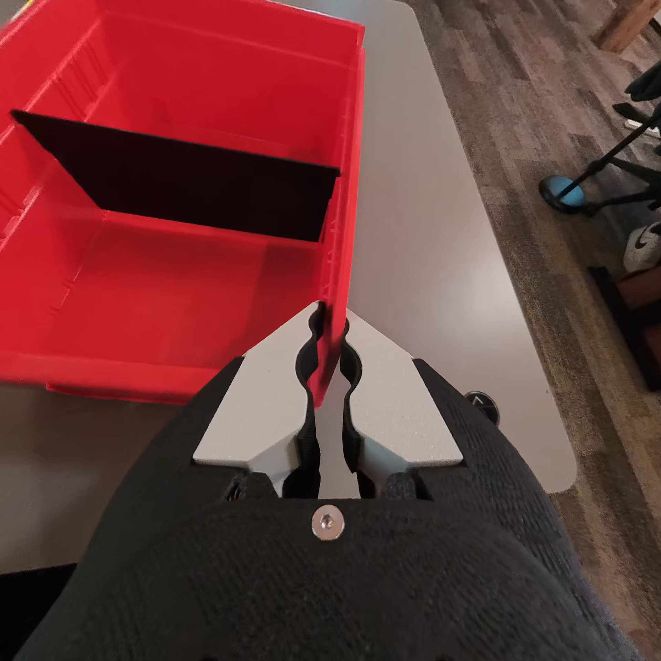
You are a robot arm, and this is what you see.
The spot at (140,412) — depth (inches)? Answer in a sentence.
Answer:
In this image, the depth of the spot at (140,412) is roughly 7.5 inches.
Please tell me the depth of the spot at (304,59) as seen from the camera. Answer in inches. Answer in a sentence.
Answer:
Along the camera's viewing axis, the spot at (304,59) is 9.2 inches out.
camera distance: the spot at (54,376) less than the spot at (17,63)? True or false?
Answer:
true
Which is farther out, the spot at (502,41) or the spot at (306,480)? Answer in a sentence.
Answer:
Between the spot at (502,41) and the spot at (306,480), the object deeper in the scene is the spot at (502,41).
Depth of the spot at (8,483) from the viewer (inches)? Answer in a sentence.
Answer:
The range from the camera to the spot at (8,483) is 6.5 inches.
